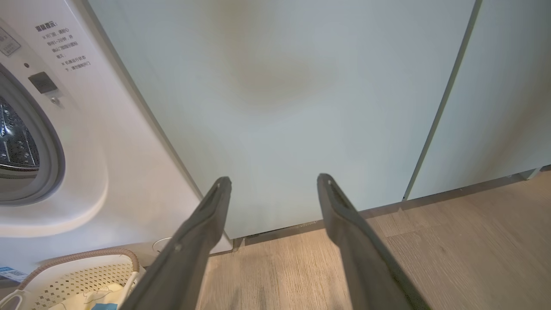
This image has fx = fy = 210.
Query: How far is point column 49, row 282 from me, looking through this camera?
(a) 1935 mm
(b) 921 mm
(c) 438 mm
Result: (c) 438 mm
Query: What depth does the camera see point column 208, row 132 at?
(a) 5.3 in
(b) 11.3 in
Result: (b) 11.3 in
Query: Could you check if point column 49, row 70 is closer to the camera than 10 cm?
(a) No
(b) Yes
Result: (a) No
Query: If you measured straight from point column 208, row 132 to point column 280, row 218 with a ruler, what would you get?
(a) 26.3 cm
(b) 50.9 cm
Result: (a) 26.3 cm
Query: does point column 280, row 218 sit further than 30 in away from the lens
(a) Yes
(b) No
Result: (b) No
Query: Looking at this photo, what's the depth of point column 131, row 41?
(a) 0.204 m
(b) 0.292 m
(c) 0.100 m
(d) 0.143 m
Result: (a) 0.204 m
